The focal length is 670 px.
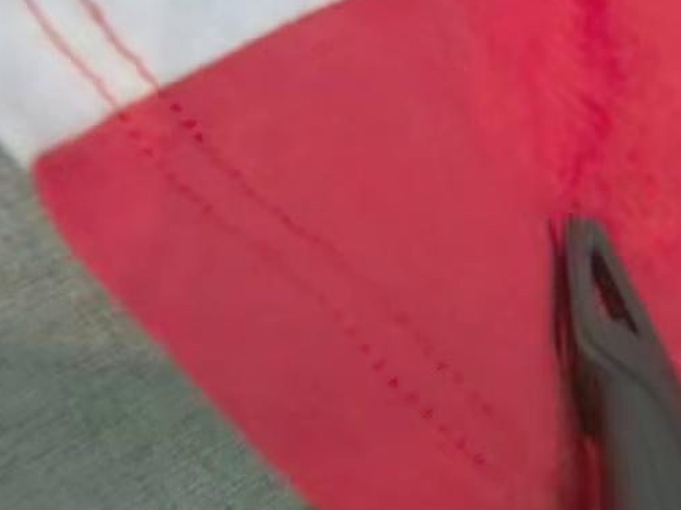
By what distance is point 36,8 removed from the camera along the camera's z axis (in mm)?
109

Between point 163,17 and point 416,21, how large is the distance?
0.039 m

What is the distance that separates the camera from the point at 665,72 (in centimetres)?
10.5

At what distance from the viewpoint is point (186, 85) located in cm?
11.0

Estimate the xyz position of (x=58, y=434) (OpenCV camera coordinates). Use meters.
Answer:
(-0.046, 0.030, 0.128)

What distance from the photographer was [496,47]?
0.351 feet

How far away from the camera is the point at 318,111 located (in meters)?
0.104

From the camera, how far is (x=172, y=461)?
131mm

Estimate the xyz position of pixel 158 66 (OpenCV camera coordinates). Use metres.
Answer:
(-0.027, -0.029, 0.110)

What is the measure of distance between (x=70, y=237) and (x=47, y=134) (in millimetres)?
16

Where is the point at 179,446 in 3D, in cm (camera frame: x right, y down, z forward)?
(-2.7, 3.4, 13.0)

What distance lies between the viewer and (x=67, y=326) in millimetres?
124

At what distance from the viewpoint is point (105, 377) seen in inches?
4.98

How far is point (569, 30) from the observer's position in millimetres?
109

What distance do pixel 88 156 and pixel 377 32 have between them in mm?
48
